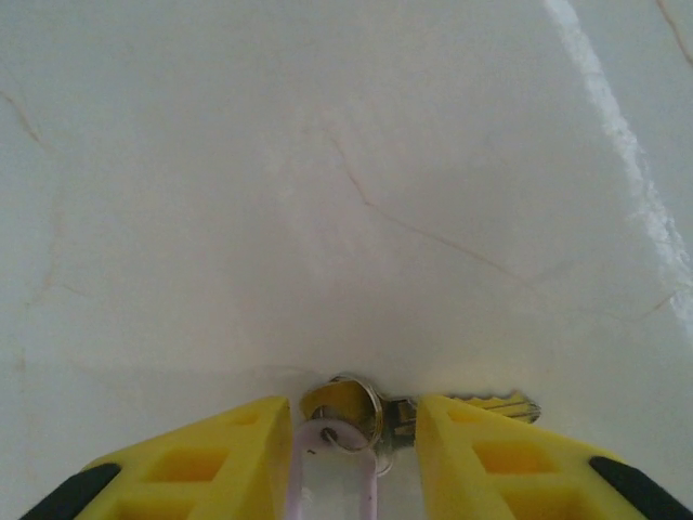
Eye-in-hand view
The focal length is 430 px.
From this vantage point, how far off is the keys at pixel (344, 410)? around 9.9 cm
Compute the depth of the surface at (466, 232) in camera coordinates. around 9.2 cm
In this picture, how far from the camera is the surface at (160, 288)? around 10.8 cm
